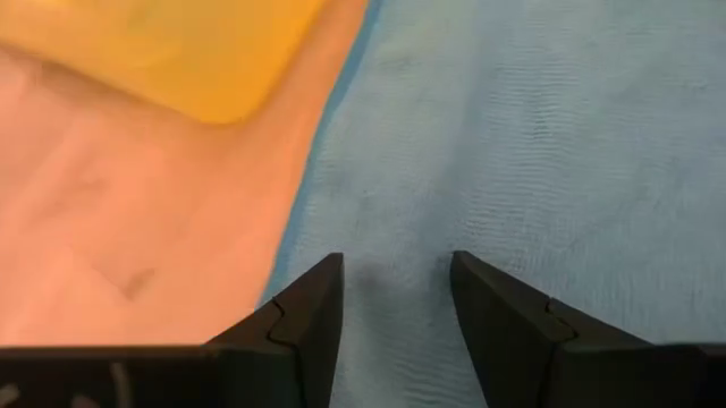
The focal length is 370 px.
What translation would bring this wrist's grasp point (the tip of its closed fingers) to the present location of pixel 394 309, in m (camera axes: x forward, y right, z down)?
(-0.002, -0.002, 0.011)

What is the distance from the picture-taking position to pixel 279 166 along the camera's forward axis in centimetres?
13.2

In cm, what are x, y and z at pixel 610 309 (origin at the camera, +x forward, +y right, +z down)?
(9.4, 6.4, 2.7)

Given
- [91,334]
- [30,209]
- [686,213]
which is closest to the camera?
[686,213]

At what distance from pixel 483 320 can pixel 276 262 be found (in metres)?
0.068

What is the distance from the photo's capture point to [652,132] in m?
0.105

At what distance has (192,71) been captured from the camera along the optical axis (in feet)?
0.444

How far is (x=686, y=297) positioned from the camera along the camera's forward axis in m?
0.091

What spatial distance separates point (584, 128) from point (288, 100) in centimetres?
10.2

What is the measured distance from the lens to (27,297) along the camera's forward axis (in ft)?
0.464

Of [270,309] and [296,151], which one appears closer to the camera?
[270,309]

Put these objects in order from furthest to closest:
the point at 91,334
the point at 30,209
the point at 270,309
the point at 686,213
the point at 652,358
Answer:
the point at 30,209
the point at 91,334
the point at 686,213
the point at 270,309
the point at 652,358

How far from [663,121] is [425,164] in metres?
0.069

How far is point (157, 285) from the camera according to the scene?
0.129 m

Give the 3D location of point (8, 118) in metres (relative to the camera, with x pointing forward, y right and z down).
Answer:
(0.178, -0.175, -0.044)

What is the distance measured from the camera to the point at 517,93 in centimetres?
11.9

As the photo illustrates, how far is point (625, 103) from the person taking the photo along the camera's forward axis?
110 millimetres

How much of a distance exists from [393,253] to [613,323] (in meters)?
0.061

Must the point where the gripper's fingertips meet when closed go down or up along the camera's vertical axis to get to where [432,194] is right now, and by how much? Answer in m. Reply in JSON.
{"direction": "up", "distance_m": 0.023}

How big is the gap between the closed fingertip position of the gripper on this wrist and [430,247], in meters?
0.012

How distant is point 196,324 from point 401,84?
108 millimetres

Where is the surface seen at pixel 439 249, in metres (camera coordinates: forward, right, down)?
(0.110, 0.022, 0.013)

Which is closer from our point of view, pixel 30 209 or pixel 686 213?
pixel 686 213

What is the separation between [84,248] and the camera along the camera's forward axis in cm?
14.2

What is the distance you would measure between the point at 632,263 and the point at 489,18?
0.093 m

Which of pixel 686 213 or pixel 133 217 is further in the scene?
pixel 133 217

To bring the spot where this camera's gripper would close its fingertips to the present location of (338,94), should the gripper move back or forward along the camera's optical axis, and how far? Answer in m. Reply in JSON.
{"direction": "forward", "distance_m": 0.026}
